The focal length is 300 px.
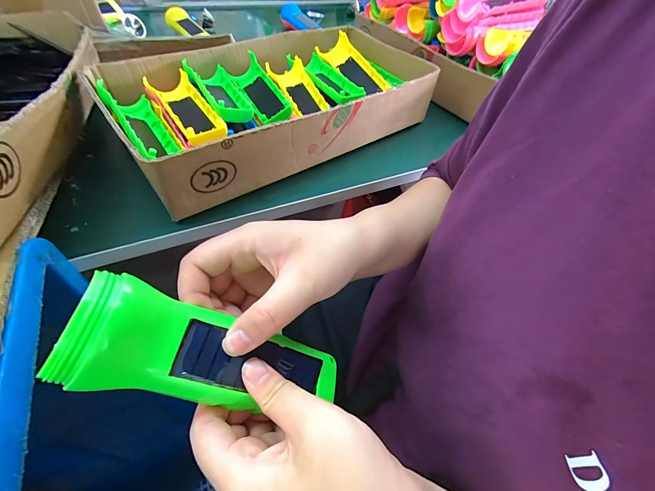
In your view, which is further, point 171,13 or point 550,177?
point 171,13

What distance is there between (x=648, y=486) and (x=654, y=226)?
0.099m

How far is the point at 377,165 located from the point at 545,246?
0.270 meters

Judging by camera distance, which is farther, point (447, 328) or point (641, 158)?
point (447, 328)

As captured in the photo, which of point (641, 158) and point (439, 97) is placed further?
point (439, 97)

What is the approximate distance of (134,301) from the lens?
0.467 feet

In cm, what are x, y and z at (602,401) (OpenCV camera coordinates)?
(11.7, 6.6, 12.7)

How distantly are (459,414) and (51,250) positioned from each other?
337 mm

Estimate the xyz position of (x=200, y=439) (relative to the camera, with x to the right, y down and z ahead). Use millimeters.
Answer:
(-63, 97, 148)

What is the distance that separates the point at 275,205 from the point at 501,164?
0.749 ft

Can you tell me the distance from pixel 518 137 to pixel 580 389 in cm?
14.3

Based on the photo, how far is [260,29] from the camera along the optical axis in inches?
51.97

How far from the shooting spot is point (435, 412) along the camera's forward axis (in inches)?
8.36

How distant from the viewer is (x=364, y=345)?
34.4 centimetres

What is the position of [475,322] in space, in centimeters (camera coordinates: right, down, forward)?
(9.8, 5.1, 19.7)

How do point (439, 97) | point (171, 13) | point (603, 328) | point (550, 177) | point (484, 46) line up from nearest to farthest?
point (603, 328) < point (550, 177) < point (484, 46) < point (439, 97) < point (171, 13)

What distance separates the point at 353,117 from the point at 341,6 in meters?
0.892

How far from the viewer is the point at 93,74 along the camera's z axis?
35.6 cm

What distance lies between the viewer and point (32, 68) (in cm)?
38.5

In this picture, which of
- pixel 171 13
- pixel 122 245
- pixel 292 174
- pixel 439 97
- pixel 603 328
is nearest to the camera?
pixel 603 328

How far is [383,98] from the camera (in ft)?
1.258

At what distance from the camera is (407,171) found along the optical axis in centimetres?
40.7

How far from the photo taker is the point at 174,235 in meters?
0.308
